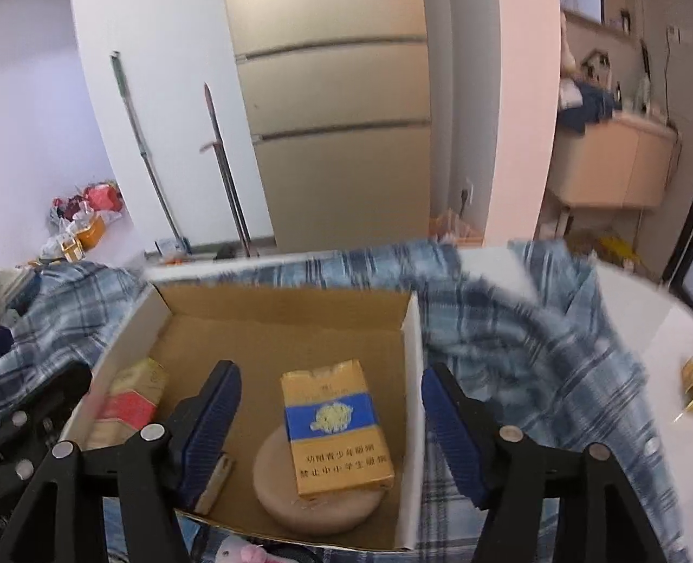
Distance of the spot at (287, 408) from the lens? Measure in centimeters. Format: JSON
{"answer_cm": 19.1}
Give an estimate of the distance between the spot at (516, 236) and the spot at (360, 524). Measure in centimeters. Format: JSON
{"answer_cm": 128.7}
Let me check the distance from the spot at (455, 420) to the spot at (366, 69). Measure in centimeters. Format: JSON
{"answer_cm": 89.4}
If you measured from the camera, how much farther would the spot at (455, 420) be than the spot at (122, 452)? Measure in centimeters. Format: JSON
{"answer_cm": 2.4}
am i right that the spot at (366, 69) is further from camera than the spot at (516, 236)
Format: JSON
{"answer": false}
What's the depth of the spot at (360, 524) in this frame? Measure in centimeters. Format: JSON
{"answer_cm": 15.8}
